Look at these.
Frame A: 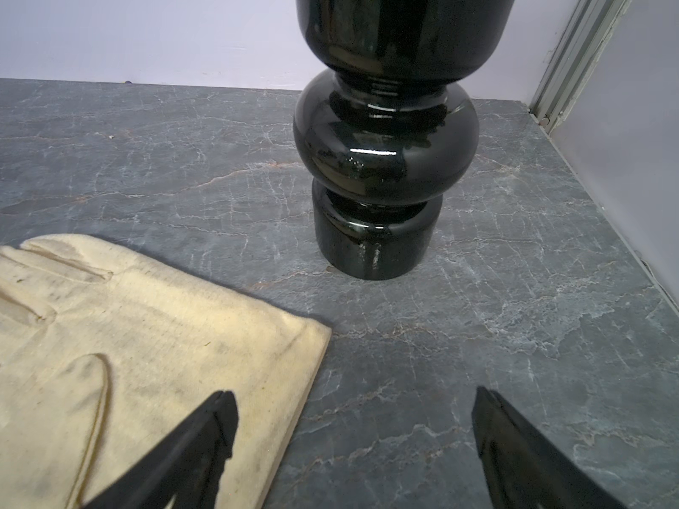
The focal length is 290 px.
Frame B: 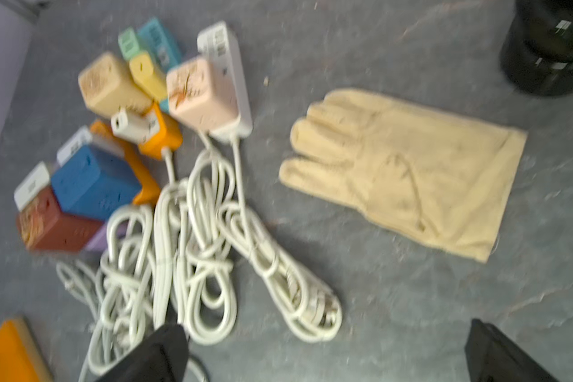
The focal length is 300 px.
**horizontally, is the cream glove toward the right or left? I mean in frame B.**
Right

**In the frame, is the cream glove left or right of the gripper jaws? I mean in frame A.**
Left

